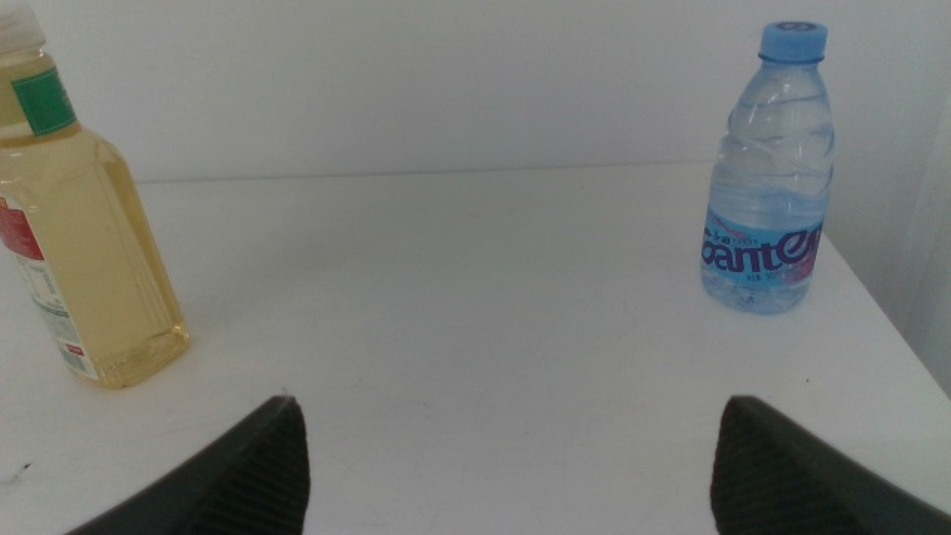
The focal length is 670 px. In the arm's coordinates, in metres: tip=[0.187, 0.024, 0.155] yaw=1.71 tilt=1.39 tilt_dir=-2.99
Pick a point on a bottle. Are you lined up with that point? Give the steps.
Bottle: at (770, 179)
Going straight down, the gripper lands: below the image
Error right in the image ≈ 0.150 m
Error up in the image ≈ 0.255 m
Image right, in the arm's axes = (cos(yaw), sin(yaw)) = (cos(1.71), sin(1.71)) = (-0.139, 0.990)
Image up, in the arm's axes = (-sin(yaw), cos(yaw)) = (-0.990, -0.139)
Move = error right × image right + error up × image up = 0.150 × (-0.139, 0.990) + 0.255 × (-0.990, -0.139) = (-0.273, 0.113) m
Target = tip + move = (0.187, 0.024) + (-0.273, 0.113) = (-0.086, 0.137) m
Length of the move = √((-0.273)² + 0.113²) = 0.295 m
Lined up (within 0.02 m)? 0.295 ≥ 0.02, so no
